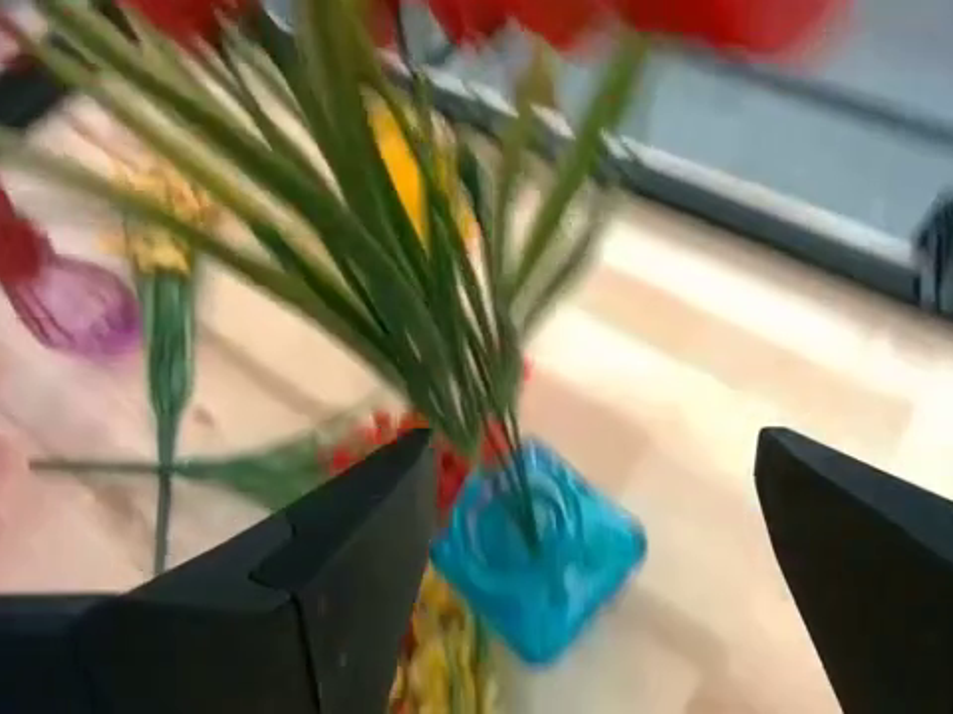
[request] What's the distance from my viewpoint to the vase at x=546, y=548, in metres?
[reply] 0.224 m, roughly.
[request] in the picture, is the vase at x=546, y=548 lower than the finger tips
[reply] Yes.
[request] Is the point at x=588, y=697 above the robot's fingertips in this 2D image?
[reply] No.
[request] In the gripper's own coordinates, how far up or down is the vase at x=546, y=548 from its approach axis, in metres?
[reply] 0.087 m down relative to the gripper axis.
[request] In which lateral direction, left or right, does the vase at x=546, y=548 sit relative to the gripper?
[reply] Easy: left.
